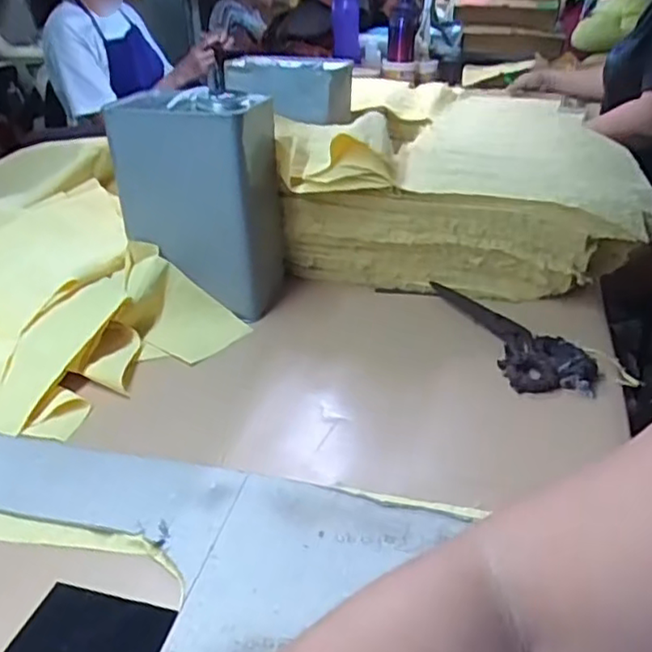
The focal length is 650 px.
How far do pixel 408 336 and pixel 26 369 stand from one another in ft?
1.225

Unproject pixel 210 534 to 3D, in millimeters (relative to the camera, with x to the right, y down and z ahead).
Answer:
(-81, 146, 454)

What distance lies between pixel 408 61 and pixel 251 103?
1100mm

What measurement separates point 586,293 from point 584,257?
0.061m

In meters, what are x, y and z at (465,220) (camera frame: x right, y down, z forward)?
(0.148, -0.112, 0.687)

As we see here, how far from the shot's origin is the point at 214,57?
65.06 inches

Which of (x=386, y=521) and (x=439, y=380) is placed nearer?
(x=386, y=521)

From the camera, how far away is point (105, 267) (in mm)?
709

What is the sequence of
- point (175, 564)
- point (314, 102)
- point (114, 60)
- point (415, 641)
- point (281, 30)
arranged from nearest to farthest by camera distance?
point (415, 641) < point (175, 564) < point (314, 102) < point (114, 60) < point (281, 30)

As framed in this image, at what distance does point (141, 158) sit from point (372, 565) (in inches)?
17.57

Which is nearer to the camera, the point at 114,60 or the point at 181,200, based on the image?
the point at 181,200

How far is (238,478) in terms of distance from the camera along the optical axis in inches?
19.66

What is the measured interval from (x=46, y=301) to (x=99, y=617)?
1.155ft

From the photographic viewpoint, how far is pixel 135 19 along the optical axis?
1647 mm

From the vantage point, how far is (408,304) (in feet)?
2.420

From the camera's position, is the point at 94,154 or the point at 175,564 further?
the point at 94,154

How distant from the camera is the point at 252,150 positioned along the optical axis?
0.709 metres

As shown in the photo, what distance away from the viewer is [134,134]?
63.9 cm

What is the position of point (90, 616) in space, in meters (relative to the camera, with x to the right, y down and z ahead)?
(-0.148, 0.183, 0.405)

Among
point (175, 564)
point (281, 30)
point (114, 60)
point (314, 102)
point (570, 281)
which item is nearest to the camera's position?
point (175, 564)

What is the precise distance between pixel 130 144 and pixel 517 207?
394 millimetres

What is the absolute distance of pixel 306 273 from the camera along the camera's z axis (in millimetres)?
791

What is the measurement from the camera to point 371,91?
1.020 metres
